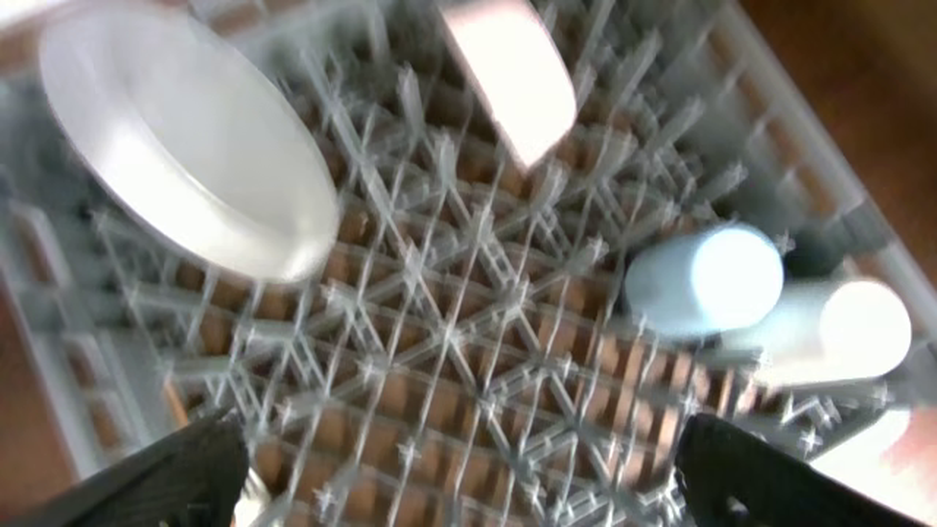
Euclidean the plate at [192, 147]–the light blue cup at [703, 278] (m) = 0.286
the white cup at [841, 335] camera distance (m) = 0.282
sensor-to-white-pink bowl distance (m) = 0.282
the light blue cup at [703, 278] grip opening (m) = 0.062
